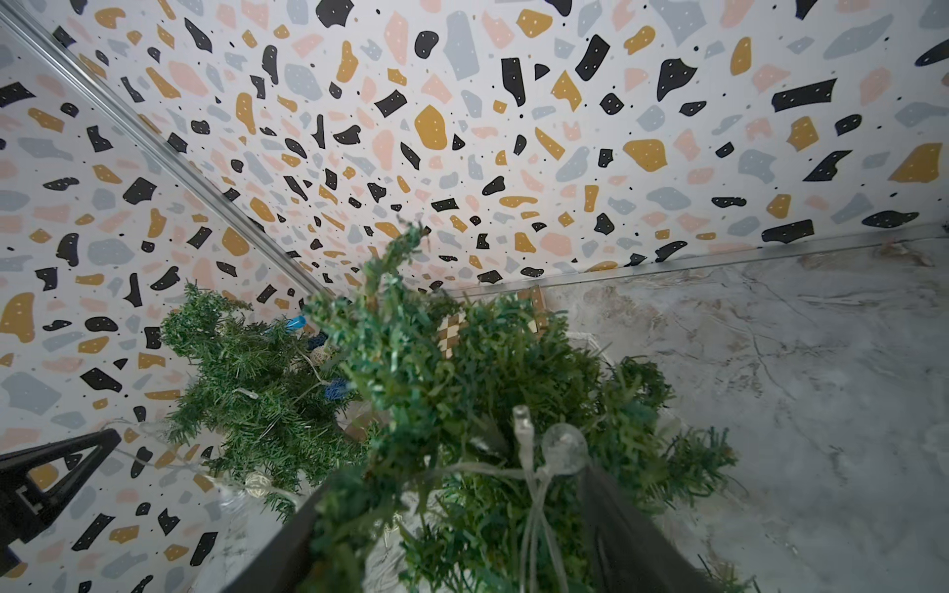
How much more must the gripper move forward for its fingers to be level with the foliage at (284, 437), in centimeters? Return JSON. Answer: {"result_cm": 23.9}
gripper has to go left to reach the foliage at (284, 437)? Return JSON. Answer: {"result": true}
